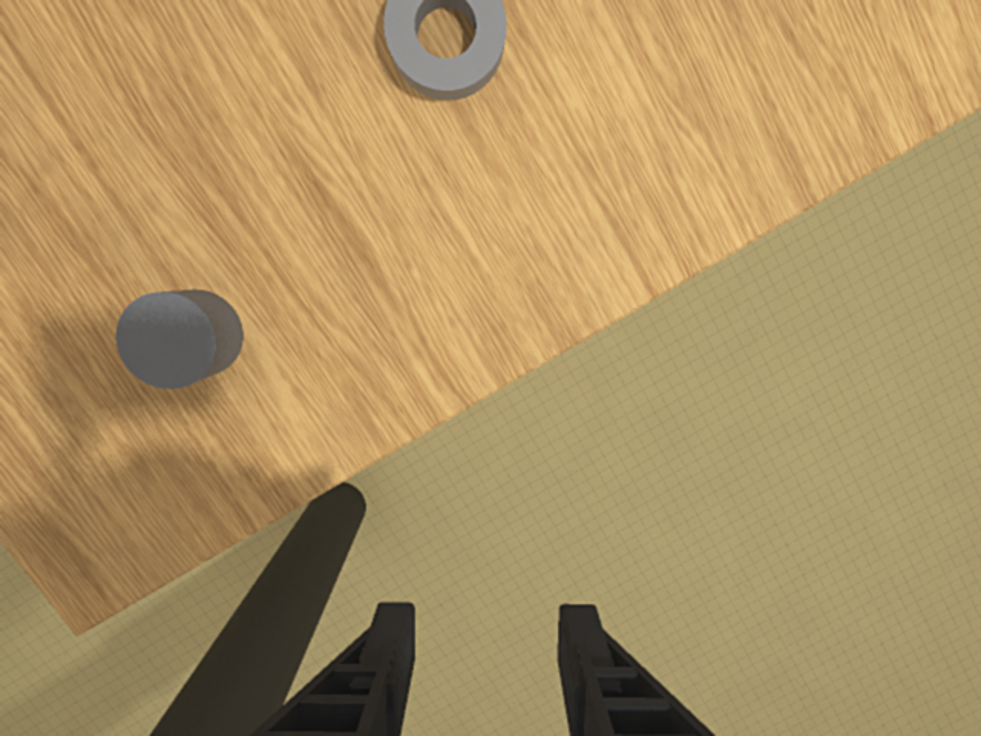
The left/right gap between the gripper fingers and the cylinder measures 161 mm to the left.
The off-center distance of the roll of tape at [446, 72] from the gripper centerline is 22 mm to the left.
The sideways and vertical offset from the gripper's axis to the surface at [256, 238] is 133 mm to the left and 87 mm up.
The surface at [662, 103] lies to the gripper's right.
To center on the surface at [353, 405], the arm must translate left.
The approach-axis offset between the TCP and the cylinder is 197 mm.
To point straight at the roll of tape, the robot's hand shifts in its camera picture up.
